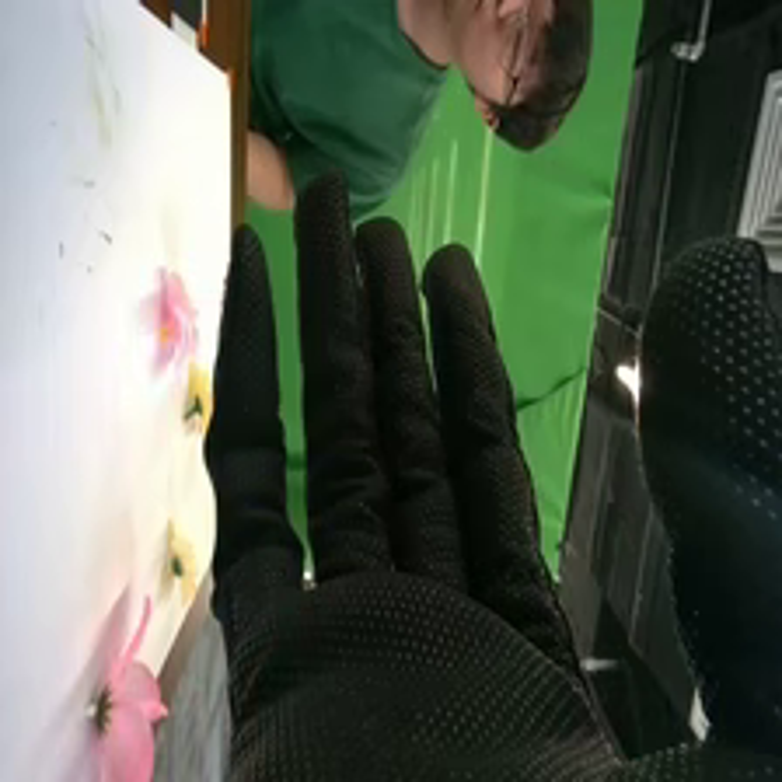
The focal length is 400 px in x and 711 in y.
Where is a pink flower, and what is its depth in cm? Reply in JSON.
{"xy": [127, 710], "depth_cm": 24.3}
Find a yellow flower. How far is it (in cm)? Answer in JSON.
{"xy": [200, 385], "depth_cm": 35.8}
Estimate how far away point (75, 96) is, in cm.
20.6
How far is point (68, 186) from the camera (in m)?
0.205
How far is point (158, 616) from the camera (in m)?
0.319
